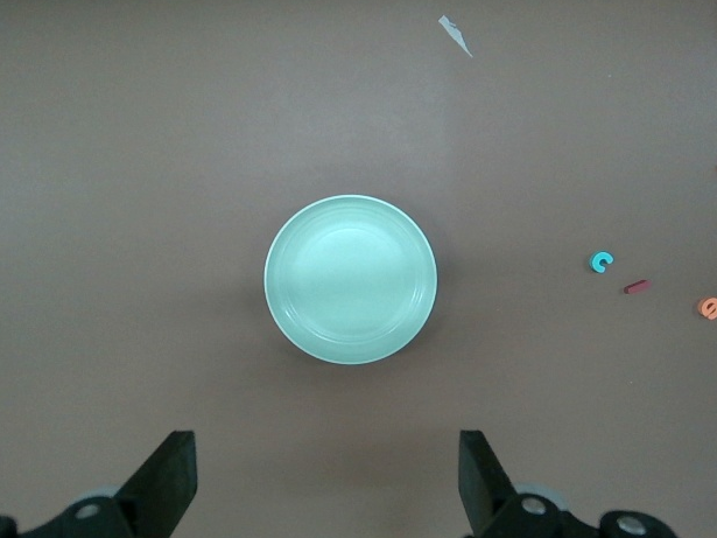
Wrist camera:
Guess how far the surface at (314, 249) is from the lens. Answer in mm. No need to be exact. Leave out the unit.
535

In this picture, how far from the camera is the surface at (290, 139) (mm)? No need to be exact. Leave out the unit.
518

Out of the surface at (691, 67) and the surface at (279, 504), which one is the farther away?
surface at (279, 504)

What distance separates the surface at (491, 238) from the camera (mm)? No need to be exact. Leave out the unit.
540

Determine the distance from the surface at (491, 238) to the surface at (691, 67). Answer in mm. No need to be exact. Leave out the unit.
294

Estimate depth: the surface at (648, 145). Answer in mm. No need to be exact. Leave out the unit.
525

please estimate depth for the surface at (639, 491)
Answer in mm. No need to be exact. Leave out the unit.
596

